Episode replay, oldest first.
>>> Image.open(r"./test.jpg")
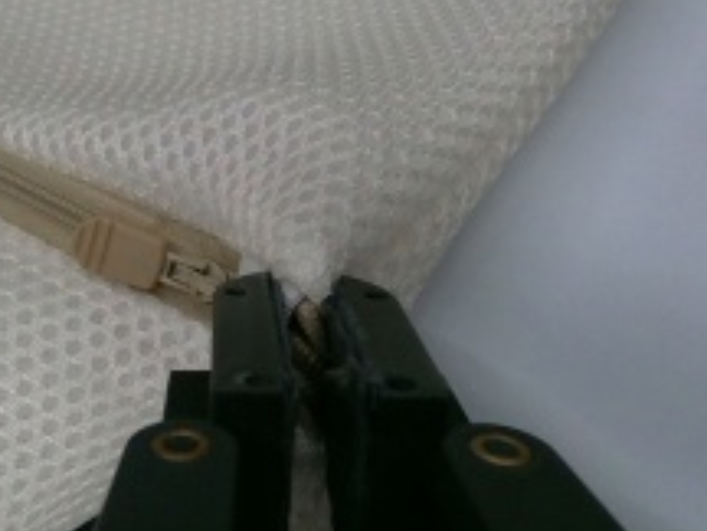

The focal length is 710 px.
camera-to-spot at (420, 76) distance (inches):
5.5
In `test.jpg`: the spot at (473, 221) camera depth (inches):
5.8
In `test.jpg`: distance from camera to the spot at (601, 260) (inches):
5.8
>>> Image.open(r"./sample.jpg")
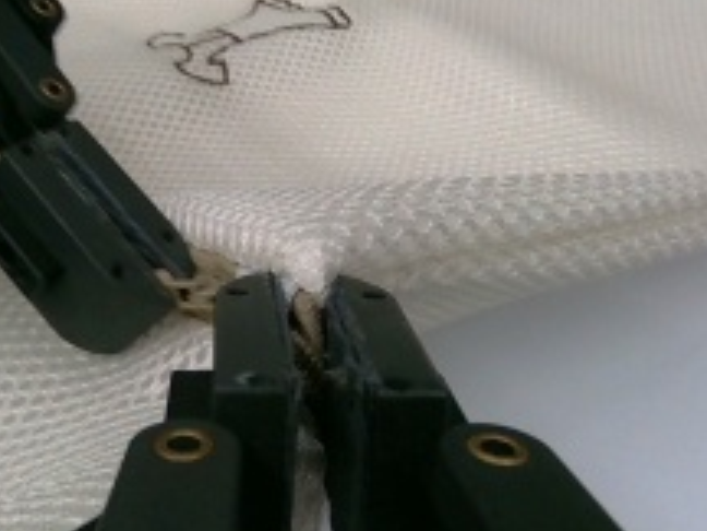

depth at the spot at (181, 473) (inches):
2.5
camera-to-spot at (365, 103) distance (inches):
9.1
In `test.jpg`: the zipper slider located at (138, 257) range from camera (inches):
4.5
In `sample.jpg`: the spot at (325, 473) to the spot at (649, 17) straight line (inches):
9.6
